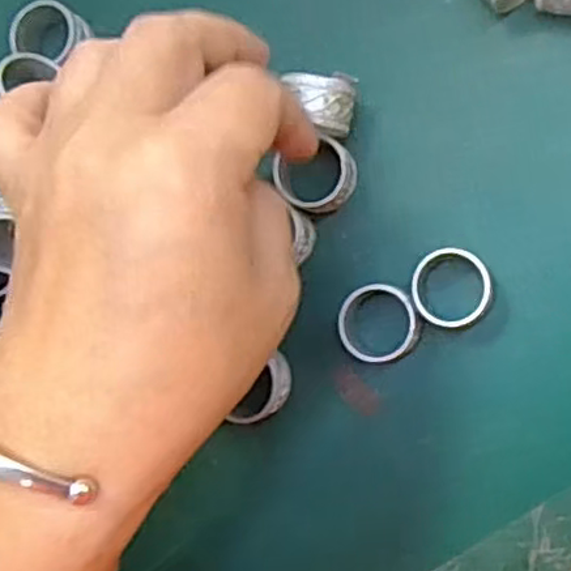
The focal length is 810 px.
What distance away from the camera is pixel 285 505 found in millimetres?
312

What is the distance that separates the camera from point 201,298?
190 mm

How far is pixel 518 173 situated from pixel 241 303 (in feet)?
0.430

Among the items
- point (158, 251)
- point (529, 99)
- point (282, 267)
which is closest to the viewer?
point (158, 251)

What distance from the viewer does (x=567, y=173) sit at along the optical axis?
10.90 inches

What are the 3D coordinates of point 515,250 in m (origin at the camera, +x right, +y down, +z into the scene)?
(0.082, -0.013, 0.282)

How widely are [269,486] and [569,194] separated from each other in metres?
0.156

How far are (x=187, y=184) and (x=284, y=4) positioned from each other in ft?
0.519

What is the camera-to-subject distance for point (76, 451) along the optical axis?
0.614 ft

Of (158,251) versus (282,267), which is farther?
(282,267)

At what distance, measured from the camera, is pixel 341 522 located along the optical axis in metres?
0.303

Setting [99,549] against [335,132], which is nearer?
[99,549]

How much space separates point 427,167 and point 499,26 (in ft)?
0.190

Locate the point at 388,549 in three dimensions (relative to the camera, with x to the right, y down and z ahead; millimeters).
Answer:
(38, 97, 297)

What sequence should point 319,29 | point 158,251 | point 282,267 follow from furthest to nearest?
1. point 319,29
2. point 282,267
3. point 158,251

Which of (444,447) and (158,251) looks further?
(444,447)

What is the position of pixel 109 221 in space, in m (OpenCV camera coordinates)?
(-0.039, -0.014, 0.187)

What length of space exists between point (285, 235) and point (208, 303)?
0.038 metres

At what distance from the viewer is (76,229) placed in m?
0.192

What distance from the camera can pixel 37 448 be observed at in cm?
18.9

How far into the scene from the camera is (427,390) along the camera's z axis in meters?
0.291

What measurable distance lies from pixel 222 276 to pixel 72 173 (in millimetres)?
41

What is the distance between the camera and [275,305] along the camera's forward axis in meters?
0.211
